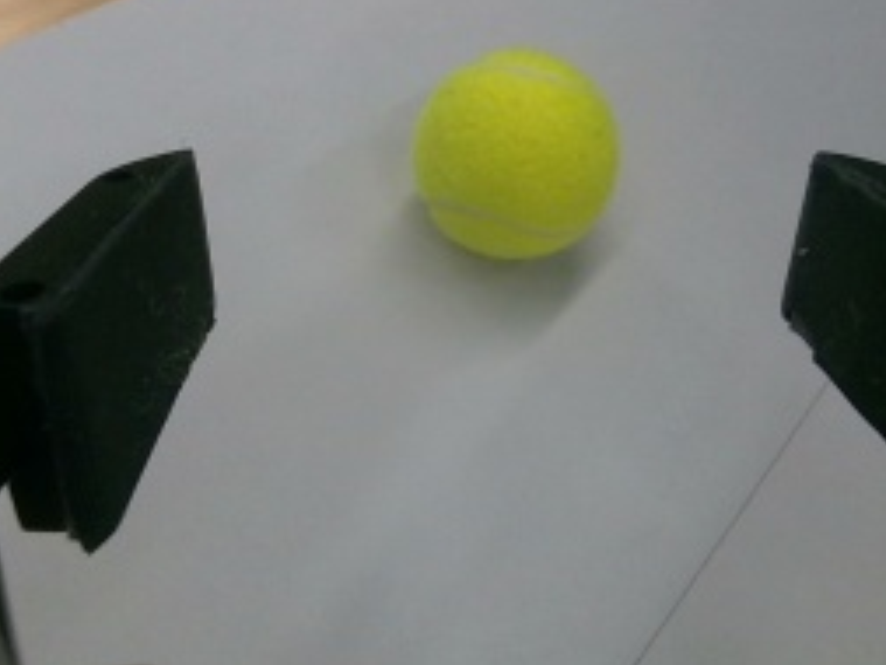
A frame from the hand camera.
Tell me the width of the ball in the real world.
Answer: 6.2 cm
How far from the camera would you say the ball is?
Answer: 21.7 cm
